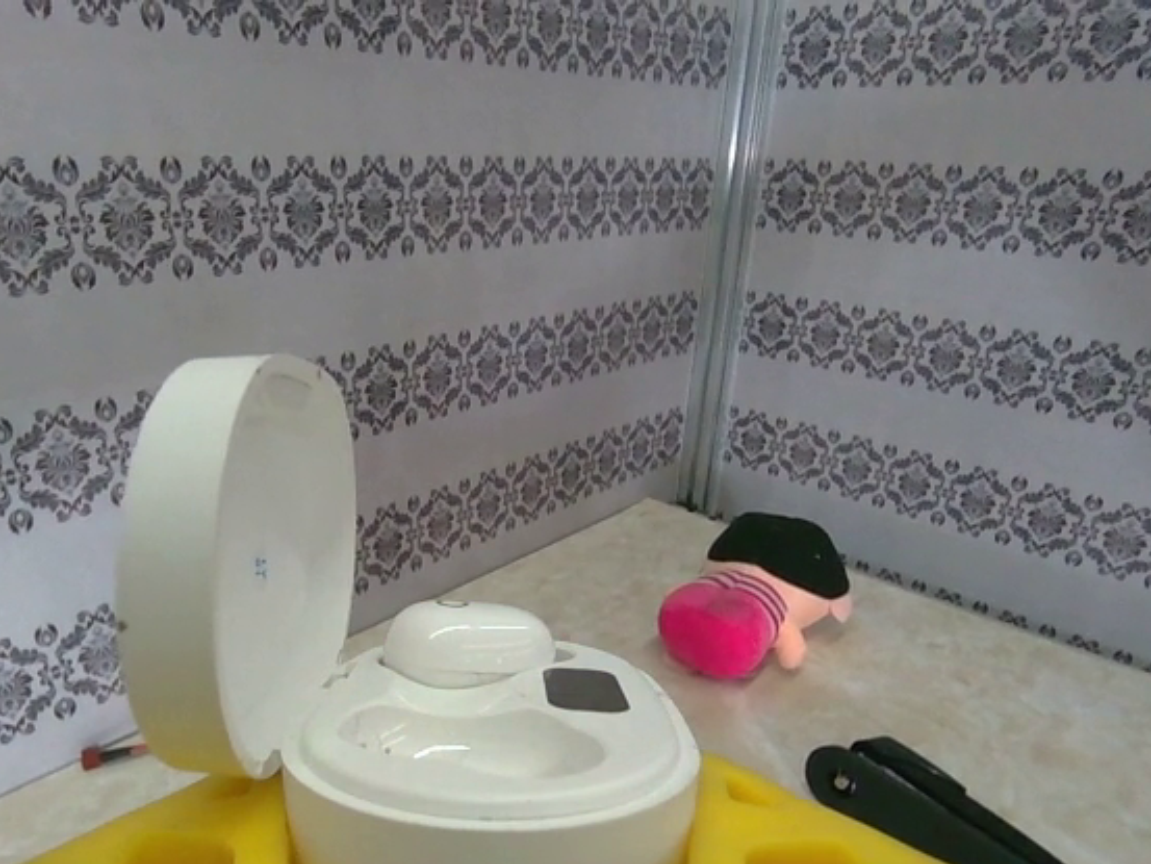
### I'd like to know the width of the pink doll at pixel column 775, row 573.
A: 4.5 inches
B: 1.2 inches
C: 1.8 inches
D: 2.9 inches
A

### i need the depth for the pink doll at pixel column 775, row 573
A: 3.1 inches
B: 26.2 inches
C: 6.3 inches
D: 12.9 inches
B

